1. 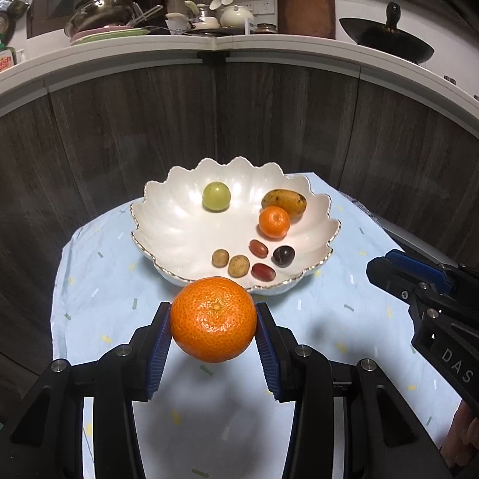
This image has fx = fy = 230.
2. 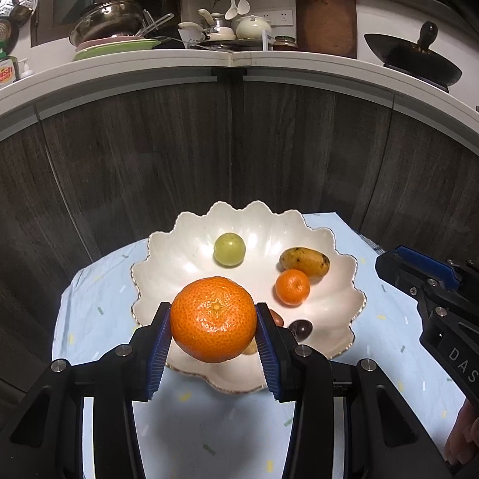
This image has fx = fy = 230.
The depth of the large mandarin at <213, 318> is 96 mm.
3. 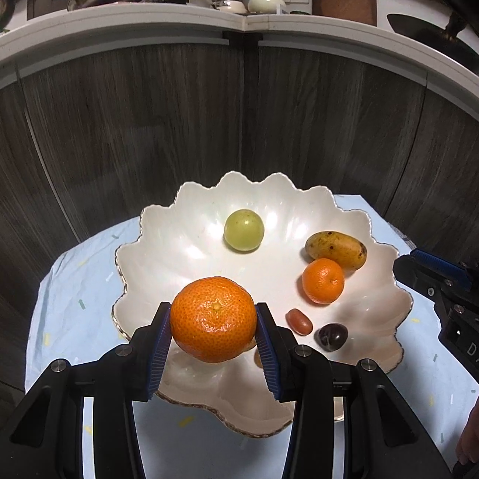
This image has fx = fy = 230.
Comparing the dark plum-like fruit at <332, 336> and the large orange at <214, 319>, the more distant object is the dark plum-like fruit.
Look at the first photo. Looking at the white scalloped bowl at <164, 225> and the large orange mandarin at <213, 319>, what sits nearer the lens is the large orange mandarin.
